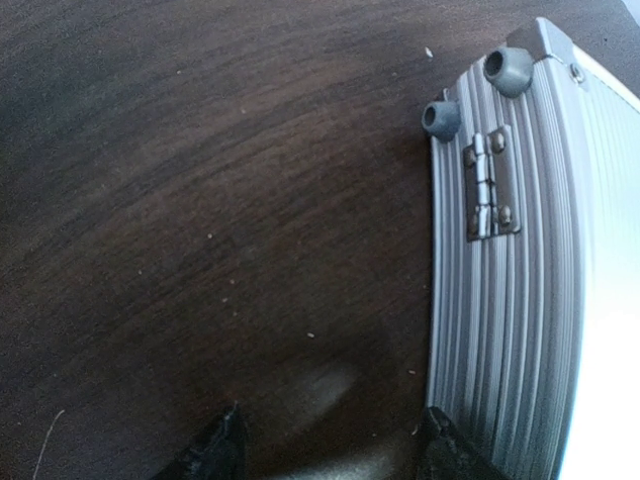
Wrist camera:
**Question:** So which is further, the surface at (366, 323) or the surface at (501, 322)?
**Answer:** the surface at (366, 323)

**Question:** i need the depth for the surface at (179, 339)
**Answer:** 9.5 centimeters

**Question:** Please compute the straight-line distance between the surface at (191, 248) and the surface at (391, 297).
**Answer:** 6.8 centimeters

